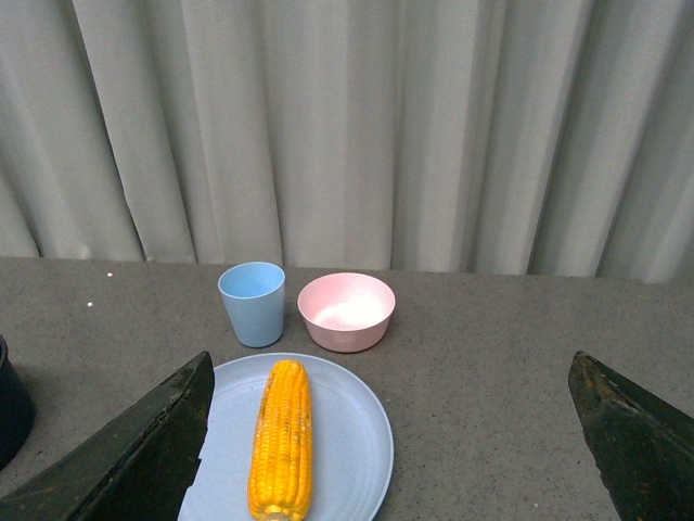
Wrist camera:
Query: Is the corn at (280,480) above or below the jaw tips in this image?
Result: The corn at (280,480) appears below the jaw tips in the image.
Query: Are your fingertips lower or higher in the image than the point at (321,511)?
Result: The fingertips are higher in the image.
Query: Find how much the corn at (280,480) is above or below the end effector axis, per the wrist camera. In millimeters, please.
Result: 234 mm down in the tool frame.
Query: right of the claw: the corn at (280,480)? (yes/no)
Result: no
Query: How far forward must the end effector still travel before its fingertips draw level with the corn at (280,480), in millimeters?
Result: 124 mm in the pointing direction.
